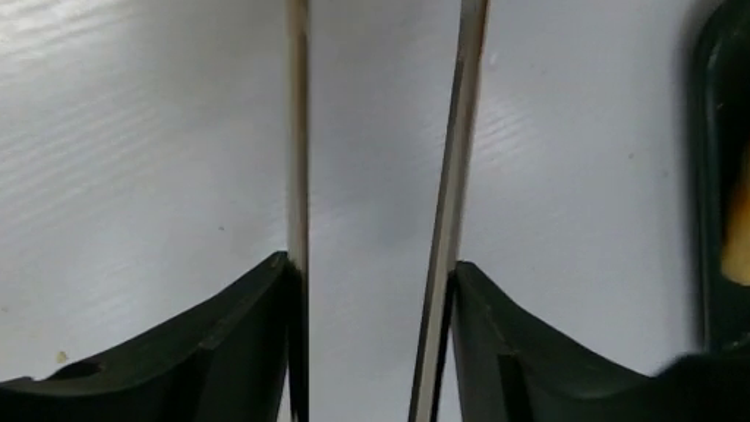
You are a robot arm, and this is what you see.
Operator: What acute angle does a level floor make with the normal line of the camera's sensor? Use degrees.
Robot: about 59°
